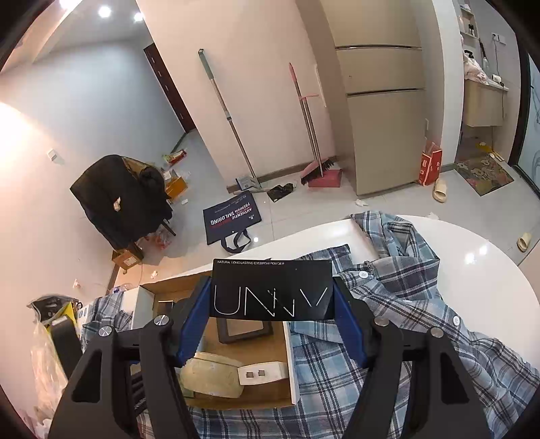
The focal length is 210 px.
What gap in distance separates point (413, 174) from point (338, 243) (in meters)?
1.289

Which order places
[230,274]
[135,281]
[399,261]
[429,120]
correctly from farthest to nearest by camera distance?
[135,281] > [429,120] > [399,261] > [230,274]

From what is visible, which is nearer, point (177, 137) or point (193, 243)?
point (193, 243)

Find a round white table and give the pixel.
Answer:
[473, 253]

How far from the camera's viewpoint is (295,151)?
151.5cm

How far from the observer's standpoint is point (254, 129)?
137.0 centimetres

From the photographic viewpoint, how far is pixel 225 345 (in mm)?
239

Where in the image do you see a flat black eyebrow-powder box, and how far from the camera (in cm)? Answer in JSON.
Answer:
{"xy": [270, 290], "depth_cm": 10.2}

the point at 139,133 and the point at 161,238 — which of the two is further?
the point at 139,133

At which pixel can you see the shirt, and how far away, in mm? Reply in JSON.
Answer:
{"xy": [406, 316], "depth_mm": 170}

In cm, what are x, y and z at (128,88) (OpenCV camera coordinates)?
(-208.2, -202.6, 204.0)

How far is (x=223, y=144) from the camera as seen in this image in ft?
4.737

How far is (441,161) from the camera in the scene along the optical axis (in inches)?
43.71

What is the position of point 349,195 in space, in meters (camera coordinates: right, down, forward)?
(0.548, -0.210, 1.340)

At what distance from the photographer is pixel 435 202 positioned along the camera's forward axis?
3.499ft

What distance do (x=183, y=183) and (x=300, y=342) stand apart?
2.176m

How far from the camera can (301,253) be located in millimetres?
311

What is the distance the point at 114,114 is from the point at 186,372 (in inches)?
115.43

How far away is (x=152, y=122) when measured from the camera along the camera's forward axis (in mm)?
2635

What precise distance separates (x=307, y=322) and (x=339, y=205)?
1187 mm
